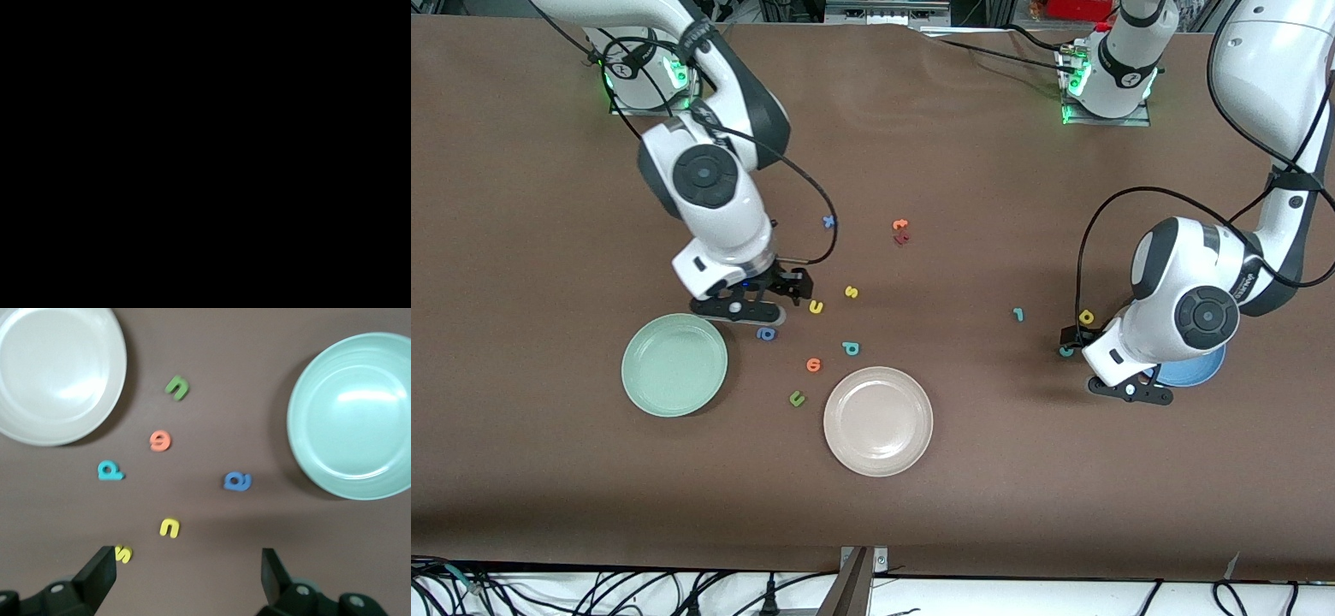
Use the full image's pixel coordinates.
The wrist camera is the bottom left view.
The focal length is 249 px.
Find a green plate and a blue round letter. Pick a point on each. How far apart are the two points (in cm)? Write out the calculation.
Green plate: pixel (349, 414), depth ≈ 31.7 cm
Blue round letter: pixel (237, 481), depth ≈ 32.9 cm
Offset in the image plane ≈ 16.7 cm
Depth offset = 32.9 − 31.7 = 1.2 cm
Distance = √(offset in the image plane² + depth offset²) = √(16.7² + 1.2²) = 16.7 cm
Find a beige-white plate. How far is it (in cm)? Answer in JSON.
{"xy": [55, 373], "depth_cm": 31.3}
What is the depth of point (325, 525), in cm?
33.7
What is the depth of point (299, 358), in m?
0.316
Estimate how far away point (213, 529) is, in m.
0.338
